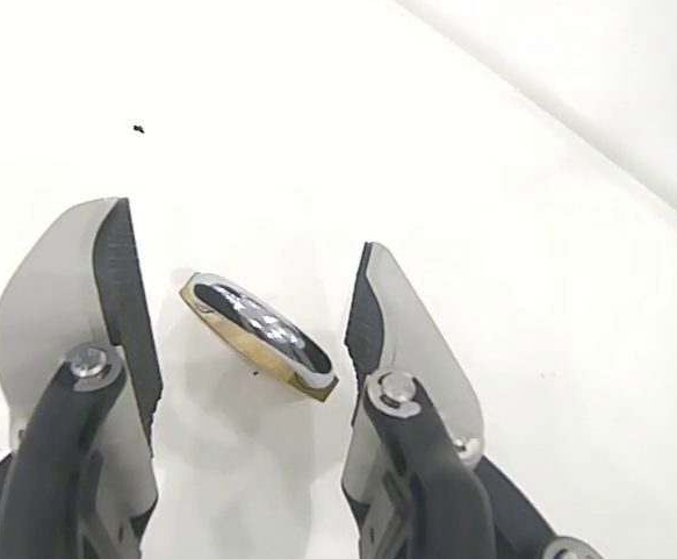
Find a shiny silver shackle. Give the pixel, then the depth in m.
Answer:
(265, 325), 0.136 m

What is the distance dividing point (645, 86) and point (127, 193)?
0.589 ft

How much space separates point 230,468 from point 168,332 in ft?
0.143

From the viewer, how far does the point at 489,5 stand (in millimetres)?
198

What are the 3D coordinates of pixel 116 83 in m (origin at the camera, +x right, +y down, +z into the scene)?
(-0.073, -0.065, 0.172)

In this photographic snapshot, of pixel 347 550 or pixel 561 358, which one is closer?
pixel 347 550

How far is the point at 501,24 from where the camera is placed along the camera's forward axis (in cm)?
19.7

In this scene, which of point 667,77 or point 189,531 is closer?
point 189,531

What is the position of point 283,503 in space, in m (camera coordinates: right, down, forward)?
(-0.016, 0.065, 0.161)

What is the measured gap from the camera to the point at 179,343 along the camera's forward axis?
0.163m

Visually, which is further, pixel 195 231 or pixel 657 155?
pixel 657 155

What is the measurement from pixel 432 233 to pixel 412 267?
0.044 feet

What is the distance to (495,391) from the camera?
17.6 centimetres

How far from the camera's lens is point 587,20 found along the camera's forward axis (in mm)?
203

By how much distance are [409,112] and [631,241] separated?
83 mm

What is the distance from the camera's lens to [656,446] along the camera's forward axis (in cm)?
18.2

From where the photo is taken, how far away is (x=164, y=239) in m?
0.167

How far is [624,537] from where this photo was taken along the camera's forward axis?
0.578ft
